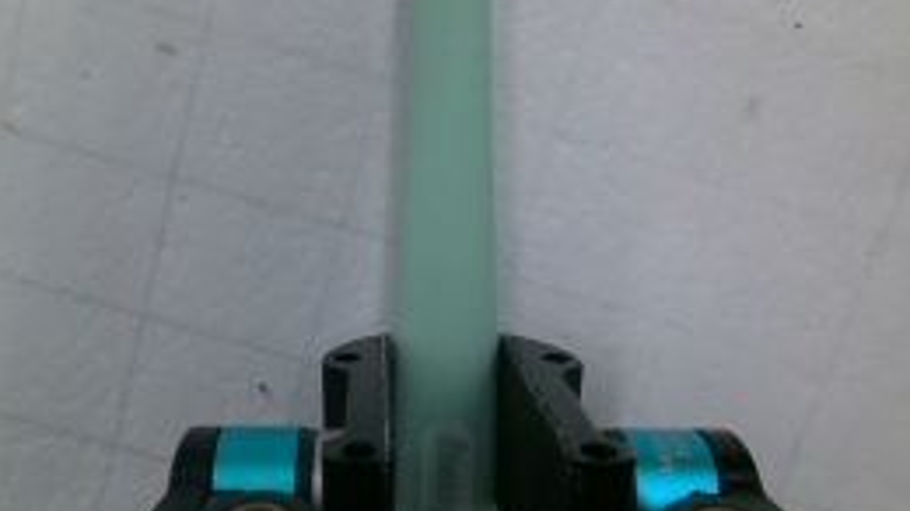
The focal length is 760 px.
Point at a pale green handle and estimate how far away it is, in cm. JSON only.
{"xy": [446, 334], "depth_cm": 8.8}
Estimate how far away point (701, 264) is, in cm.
10.4
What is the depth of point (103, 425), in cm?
11.0
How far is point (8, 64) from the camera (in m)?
0.100
